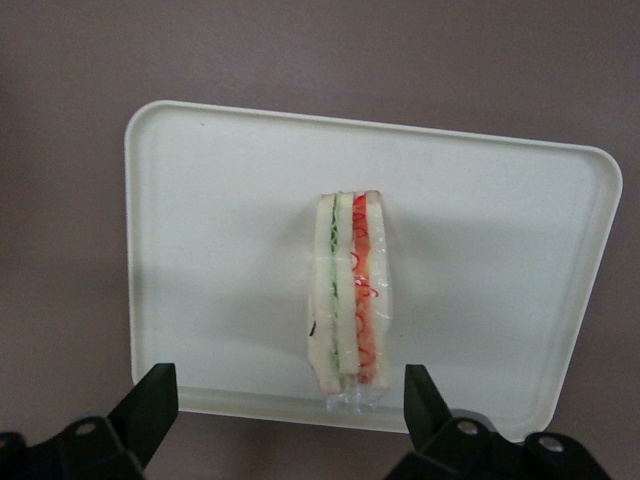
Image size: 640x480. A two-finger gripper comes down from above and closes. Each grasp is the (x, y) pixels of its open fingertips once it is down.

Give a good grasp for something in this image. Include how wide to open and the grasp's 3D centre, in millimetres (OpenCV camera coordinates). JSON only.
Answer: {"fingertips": [[293, 301], [399, 299]], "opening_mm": 76, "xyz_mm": [17, 40, 280]}

